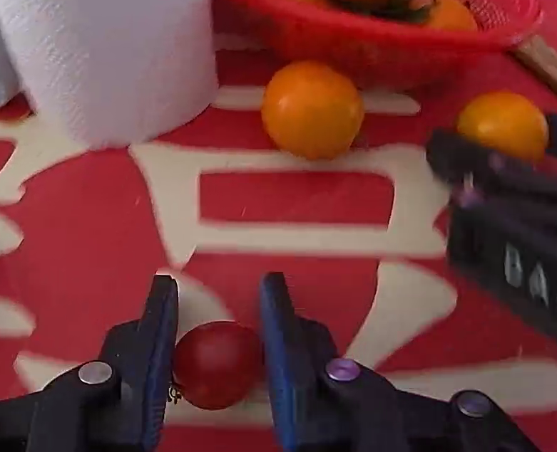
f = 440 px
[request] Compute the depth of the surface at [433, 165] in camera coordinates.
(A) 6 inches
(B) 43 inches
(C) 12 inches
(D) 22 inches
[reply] (A)
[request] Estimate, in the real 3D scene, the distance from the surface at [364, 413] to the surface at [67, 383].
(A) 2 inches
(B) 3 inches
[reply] (A)
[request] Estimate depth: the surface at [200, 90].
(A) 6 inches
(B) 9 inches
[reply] (A)
